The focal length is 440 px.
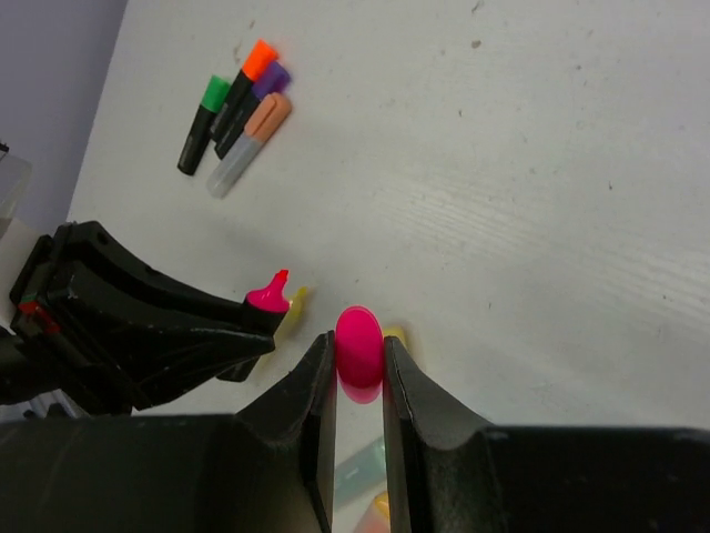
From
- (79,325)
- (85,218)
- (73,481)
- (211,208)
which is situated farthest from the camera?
(85,218)

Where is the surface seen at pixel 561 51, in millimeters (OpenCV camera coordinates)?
(118, -131, 256)

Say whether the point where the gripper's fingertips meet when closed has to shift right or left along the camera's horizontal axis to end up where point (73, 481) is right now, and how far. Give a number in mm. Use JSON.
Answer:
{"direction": "left", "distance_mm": 19}

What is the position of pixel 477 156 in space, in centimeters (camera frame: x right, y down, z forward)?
(7.3, -7.5, 28.0)

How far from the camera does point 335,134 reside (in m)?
0.353

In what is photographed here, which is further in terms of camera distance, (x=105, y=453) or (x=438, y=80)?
(x=438, y=80)

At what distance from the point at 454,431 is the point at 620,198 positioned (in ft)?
0.697

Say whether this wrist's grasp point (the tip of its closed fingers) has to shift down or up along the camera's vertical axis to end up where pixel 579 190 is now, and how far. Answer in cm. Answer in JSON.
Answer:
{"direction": "up", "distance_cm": 6.4}

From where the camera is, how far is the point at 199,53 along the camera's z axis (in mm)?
488

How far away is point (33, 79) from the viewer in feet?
1.970

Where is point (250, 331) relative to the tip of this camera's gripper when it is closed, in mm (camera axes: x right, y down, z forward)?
(-68, 17, 115)

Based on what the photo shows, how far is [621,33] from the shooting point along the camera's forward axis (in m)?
0.239

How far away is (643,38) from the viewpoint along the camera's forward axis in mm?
232

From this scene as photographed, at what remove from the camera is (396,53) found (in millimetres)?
326

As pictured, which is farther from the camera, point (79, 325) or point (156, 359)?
point (156, 359)

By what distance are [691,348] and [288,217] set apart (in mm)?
290

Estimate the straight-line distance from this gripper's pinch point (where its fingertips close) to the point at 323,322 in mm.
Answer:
194

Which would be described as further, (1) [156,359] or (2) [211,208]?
(2) [211,208]

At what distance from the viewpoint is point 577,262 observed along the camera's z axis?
24.0 cm

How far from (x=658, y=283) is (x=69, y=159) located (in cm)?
77.4

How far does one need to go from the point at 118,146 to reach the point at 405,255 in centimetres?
48.0

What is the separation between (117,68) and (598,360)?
27.41 inches

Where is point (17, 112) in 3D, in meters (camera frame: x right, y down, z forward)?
(-0.483, -0.223, 0.600)

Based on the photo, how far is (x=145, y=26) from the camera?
22.55 inches

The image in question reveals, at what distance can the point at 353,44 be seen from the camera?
353 millimetres

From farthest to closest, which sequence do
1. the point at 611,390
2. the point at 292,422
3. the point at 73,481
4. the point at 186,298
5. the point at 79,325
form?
1. the point at 186,298
2. the point at 611,390
3. the point at 79,325
4. the point at 292,422
5. the point at 73,481

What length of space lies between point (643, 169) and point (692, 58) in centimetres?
5.8
